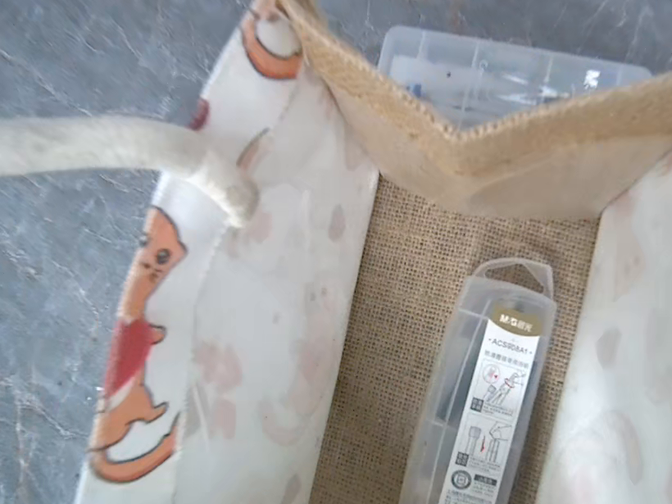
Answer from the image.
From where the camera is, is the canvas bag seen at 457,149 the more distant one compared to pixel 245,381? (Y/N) N
